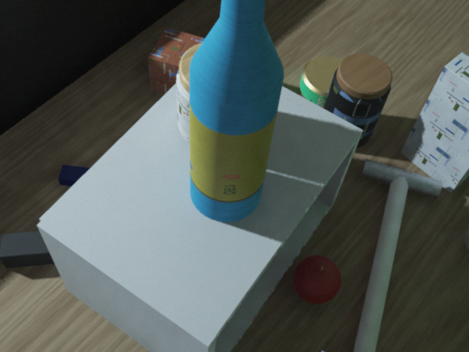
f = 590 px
Operator: How far back from the lens is the spot at pixel (379,20)?
[A] 104.3cm
[B] 180.3cm
Robot: A
Operator: Is the spot at pixel (464,6) nearer to the camera than the hammer at (387,243), or the other way round?
[A] the spot at pixel (464,6)
[B] the hammer at (387,243)
Robot: B
Operator: Could you estimate how far the block at (71,174) is from the camera?
[A] 288.3cm
[B] 81.5cm
[C] 153.3cm
[D] 542.1cm
Robot: B
Operator: Give the depth of the box at (444,127) relative to the camera.
[A] 79.2cm
[B] 123.8cm
Robot: A
Operator: Need depth of the spot at pixel (370,61) from the camera.
[A] 45.3cm
[B] 25.4cm
[C] 81.1cm
[D] 14.2cm
Robot: C
Operator: So is the spot at pixel (212,40) further from the camera than 80cm, would you say?
[A] No
[B] Yes
Robot: A
Operator: From the camera's point of view, which is nearer: the spot at pixel (334,316) or the spot at pixel (445,52)?
[A] the spot at pixel (445,52)
[B] the spot at pixel (334,316)
Robot: B
Operator: Length of the straight line joining the hammer at (387,243) and the block at (71,174)?
[A] 62.5cm
[B] 43.5cm
Robot: B
